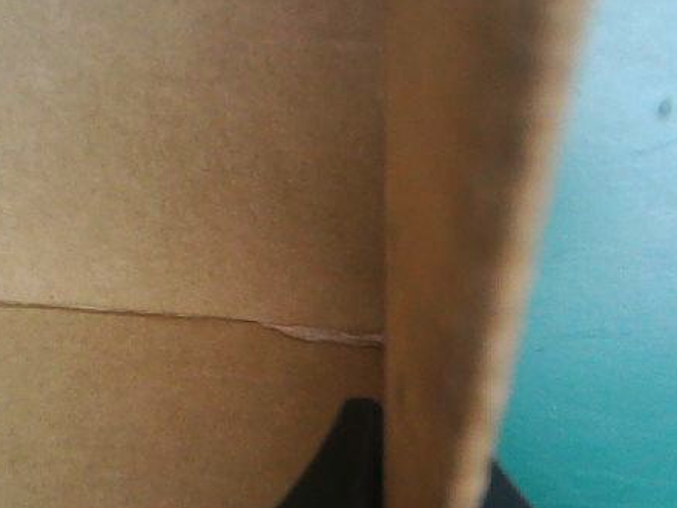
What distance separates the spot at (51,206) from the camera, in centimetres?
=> 17.1 cm
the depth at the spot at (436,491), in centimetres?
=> 9.1 cm
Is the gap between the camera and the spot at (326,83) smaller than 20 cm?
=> yes
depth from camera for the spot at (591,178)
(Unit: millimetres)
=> 162 mm
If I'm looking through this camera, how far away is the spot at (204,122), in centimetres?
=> 16.3 cm
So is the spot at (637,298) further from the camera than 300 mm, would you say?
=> no
